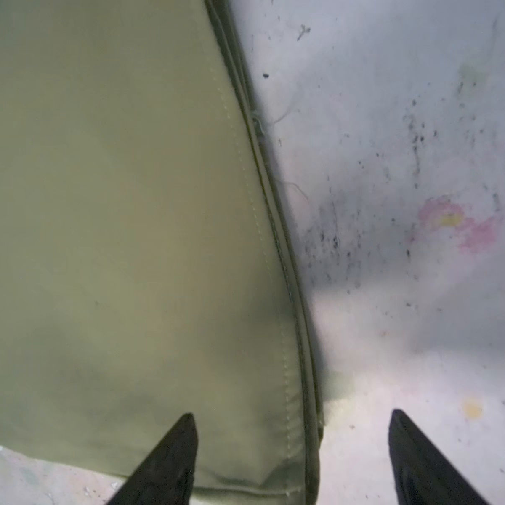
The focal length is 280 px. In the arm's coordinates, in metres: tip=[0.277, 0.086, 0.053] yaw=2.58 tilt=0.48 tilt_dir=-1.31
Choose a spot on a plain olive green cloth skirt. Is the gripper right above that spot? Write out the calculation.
Plain olive green cloth skirt: pixel (89, 299)
Going straight down, the gripper lands at: (315, 369)
Error right in the image ≈ -0.120 m
Error up in the image ≈ 0.024 m
Image right, in the arm's axes = (cos(yaw), sin(yaw)) = (cos(2.58), sin(2.58)) = (-0.846, 0.533)
Image up, in the arm's axes = (-sin(yaw), cos(yaw)) = (-0.533, -0.846)
Move = error right * image right + error up * image up = -0.120 * (-0.846, 0.533) + 0.024 * (-0.533, -0.846) = (0.089, -0.084) m
New position = tip + move = (0.277, 0.086) + (0.089, -0.084) = (0.366, 0.002) m
Distance to move = sqrt(0.089^2 + (-0.084)^2) = 0.122 m
Lined up (within 0.02 m)? 0.122 >= 0.02, so no
